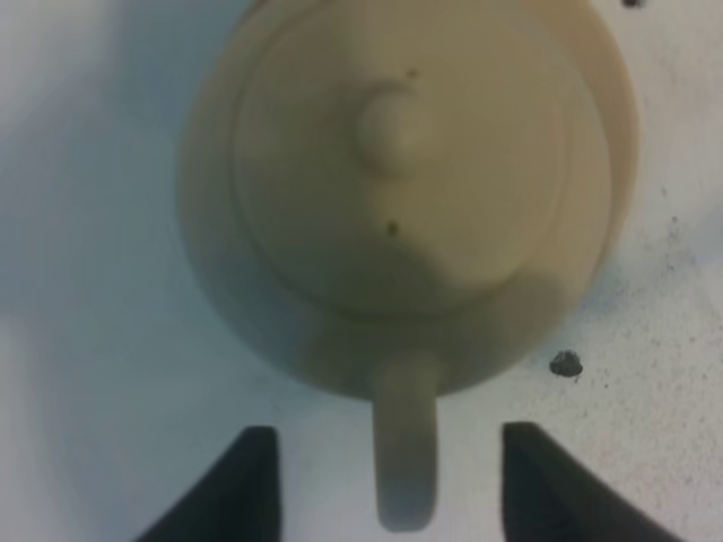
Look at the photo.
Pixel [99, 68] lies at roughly 202 mm from the camera.
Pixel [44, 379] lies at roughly 207 mm from the camera.
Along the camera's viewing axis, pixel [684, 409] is 192 mm out.
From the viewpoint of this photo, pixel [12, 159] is 204 mm away.
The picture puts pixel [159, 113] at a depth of 202 mm.
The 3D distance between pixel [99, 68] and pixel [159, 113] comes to 22 mm.
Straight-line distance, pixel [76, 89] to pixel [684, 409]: 196 mm.
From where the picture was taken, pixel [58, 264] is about 206 mm away.
